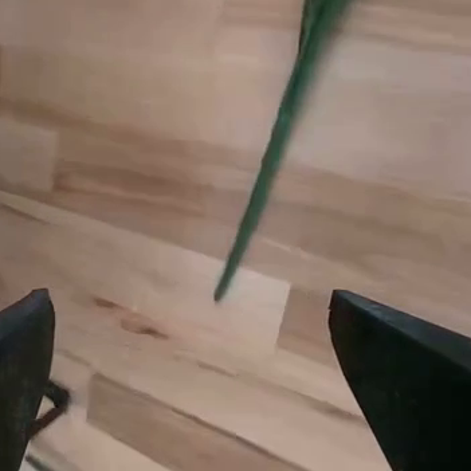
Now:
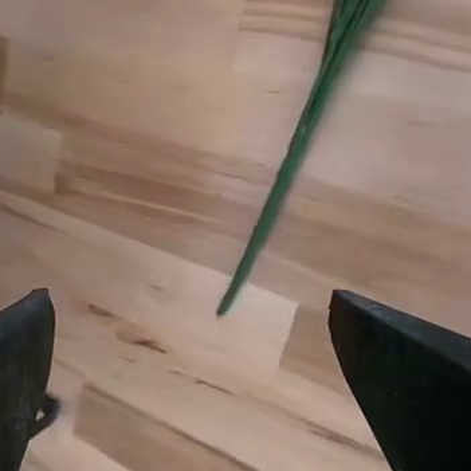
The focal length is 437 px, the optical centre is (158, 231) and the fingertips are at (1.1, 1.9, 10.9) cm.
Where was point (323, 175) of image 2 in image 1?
[308, 159]
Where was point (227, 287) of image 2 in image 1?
[222, 272]
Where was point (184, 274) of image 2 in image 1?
[181, 262]
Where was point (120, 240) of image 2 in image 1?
[118, 233]
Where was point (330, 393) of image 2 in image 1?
[325, 369]
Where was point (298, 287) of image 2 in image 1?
[290, 269]
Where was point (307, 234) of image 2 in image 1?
[296, 216]
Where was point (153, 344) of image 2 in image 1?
[156, 331]
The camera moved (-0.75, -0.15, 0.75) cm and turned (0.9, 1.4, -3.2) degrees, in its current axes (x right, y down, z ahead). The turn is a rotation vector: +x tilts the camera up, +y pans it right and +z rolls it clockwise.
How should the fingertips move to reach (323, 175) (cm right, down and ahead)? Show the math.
In image 1: (308, 159)
Lens distortion: small
Corrected for the turn = (308, 159) rotated by (-0.9, -1.4, 3.2) degrees = (299, 175)
Parallax in x = 299 - 323 = -24 px
Pixels from centre = 299 - 158 = 141 px
Depth = (focal length * move right - pixels from centre * move ahead) / parallax = (437 * (-0.75) - 141 * 0.75) / (-24) = (-327.75 - 105.75) / (-24) = -433.5 / (-24) = 18.1 cm
Right of the camera = (x - centre x) * depth / focal length = (323 - 158) * 18.1 / 437 = 6.8 cm
Down from the camera = (y - centre y) * depth / focal length = (175 - 231) * 18.1 / 437 = -2.3 cm
From the fingertips = (right, down, depth) - fingertips = (6.8, -2.3, 18.1) - (1.1, 1.9, 10.9) = (5.7, -4.2, 7.2) cm
Between the fingers? no
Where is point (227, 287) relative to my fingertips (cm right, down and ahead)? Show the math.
In image 1: (222, 272)
Lens distortion: small
Corrected for the turn = (222, 272) rotated by (-0.9, -1.4, 3.2) degrees = (209, 282)
Parallax in x = 209 - 227 = -18 px
Pixels from centre = 209 - 158 = 51 px
Depth = (focal length * move right - pixels from centre * move ahead) / parallax = (437 * (-0.75) - 51 * 0.75) / (-18) = (-327.75 - 38.25) / (-18) = -366 / (-18) = 20.3 cm
Right of the camera = (x - centre x) * depth / focal length = (227 - 158) * 20.3 / 437 = 3.2 cm
Down from the camera = (y - centre y) * depth / focal length = (287 - 231) * 20.3 / 437 = 2.6 cm
From the fingertips = (right, down, depth) - fingertips = (3.2, 2.6, 20.3) - (1.1, 1.9, 10.9) = (2.1, 0.7, 9.4) cm
Between the fingers? no
